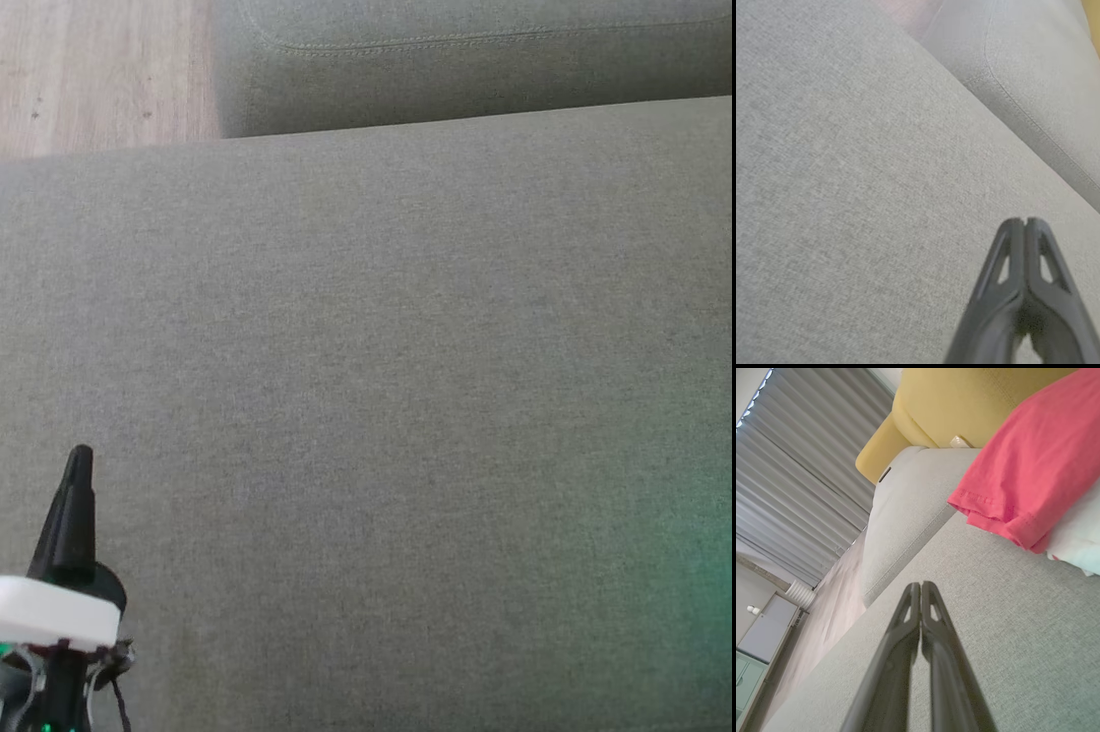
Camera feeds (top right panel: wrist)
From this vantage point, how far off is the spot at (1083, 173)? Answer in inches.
Around 25.9 in.
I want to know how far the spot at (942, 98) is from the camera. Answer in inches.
13.9 in or so.
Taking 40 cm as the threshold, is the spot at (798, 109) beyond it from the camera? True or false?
False
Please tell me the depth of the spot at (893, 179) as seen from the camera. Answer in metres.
Its depth is about 0.248 m.
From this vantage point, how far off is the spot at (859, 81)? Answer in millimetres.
Its depth is about 283 mm.
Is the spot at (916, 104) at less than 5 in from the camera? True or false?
False
